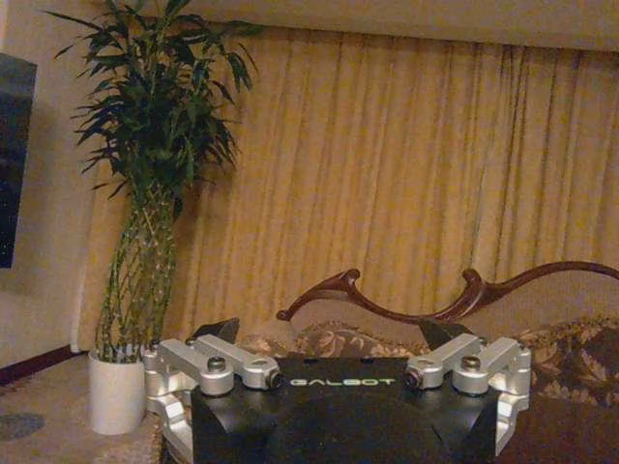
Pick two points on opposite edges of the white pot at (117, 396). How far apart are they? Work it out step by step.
Actual size ≈ 34.1 cm
Edges: (117, 363), (117, 434)
Size in the image = 434 - 363 = 71 px
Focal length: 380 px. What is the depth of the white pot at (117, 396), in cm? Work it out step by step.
Depth = focal length · actual size / size in the image = 380 · 34.1 / 71 = 182.5 cm
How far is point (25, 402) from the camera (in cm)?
191.0
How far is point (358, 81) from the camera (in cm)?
240.2
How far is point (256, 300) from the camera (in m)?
2.464
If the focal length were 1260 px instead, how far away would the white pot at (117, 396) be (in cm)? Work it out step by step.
Depth = focal length · actual size / size in the image = 1260 · 34.1 / 71 = 605.2 cm
